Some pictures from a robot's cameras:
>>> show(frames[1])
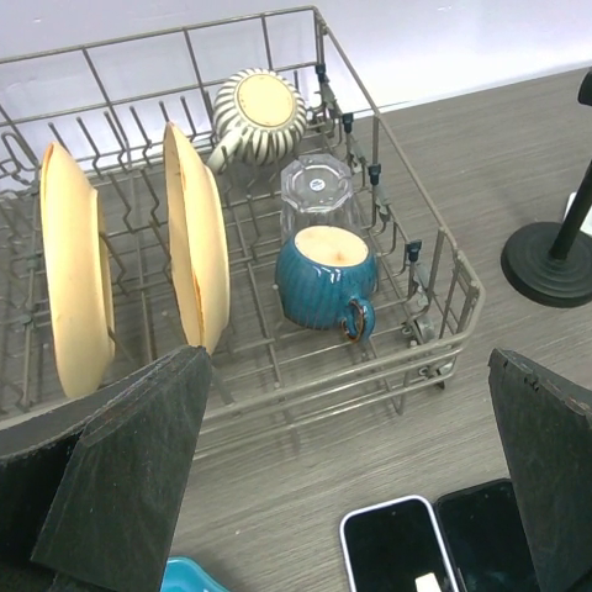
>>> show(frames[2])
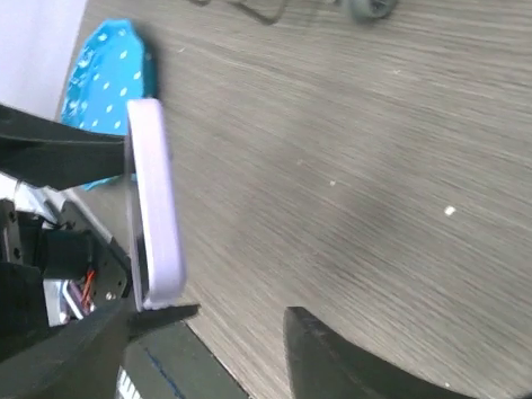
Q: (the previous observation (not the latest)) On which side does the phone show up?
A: right
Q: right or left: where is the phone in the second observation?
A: left
